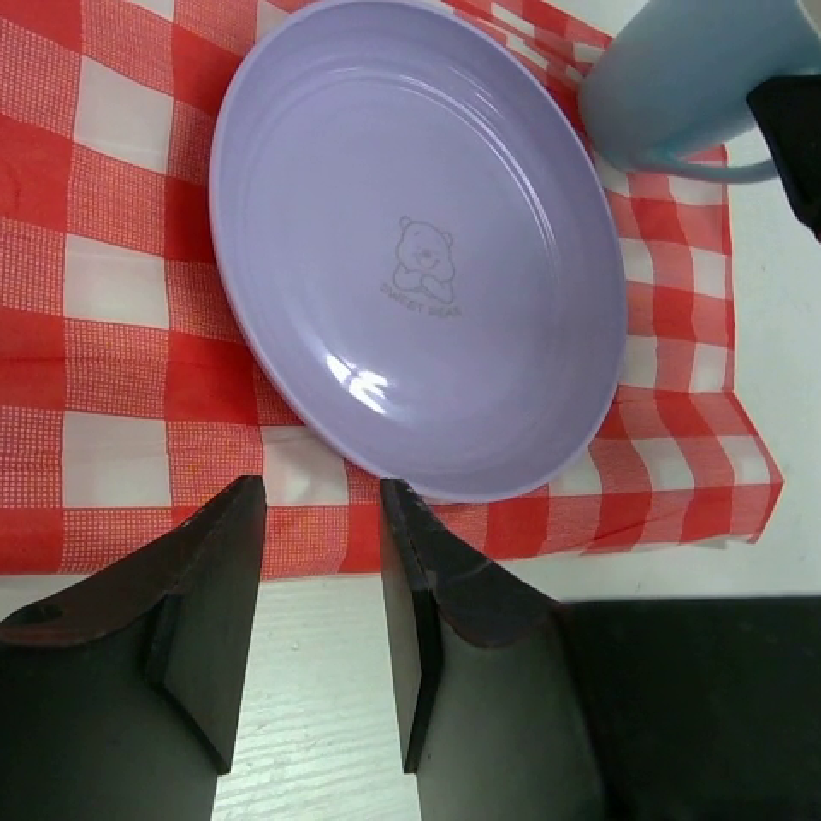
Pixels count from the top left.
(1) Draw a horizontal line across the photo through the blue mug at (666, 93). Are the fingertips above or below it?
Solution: Below.
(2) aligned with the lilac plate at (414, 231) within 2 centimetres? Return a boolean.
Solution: False
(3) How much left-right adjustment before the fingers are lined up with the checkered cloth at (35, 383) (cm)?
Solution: Left: 8.0 centimetres.
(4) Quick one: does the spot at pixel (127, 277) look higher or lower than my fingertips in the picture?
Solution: Higher.
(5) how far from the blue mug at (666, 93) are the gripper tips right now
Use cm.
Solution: 26.9 centimetres.
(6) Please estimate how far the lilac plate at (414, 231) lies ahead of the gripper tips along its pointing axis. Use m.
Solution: 0.151 metres.
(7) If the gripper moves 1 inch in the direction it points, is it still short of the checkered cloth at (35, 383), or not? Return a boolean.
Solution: True
